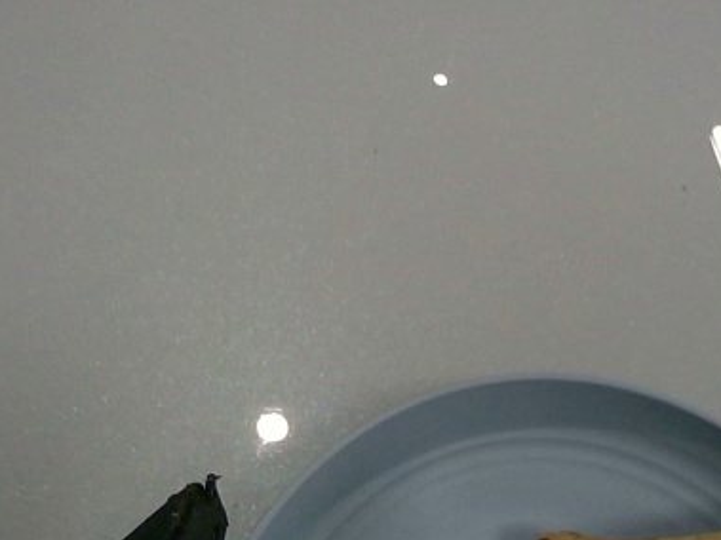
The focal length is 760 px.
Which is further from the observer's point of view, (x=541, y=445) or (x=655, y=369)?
(x=655, y=369)

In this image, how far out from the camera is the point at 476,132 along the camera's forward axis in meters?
0.347

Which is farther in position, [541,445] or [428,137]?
[428,137]

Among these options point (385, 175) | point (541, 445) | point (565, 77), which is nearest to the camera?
point (541, 445)

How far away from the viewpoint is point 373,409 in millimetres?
251

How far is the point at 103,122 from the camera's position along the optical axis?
0.342 meters

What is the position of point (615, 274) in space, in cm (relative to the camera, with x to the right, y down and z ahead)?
(10.1, 0.2, 29.4)

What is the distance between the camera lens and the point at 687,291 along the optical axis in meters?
0.290

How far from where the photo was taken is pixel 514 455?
0.769 feet

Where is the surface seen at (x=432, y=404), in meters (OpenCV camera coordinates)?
(0.022, 0.040, 0.223)

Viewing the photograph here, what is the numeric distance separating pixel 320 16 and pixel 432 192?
136 mm

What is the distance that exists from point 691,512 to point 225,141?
0.771 ft

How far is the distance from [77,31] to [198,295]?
177 mm

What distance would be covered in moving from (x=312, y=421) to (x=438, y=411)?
0.046 metres

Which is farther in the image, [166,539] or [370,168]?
[370,168]

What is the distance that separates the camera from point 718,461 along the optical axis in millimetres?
220

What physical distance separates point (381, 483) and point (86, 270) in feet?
0.457

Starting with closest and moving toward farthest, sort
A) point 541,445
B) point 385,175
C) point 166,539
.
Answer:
point 166,539
point 541,445
point 385,175

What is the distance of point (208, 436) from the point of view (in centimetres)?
24.5

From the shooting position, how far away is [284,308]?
278 mm

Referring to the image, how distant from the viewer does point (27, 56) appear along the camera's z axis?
37.0cm

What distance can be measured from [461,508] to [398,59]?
233mm

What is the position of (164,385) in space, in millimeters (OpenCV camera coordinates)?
(-64, 38, 258)
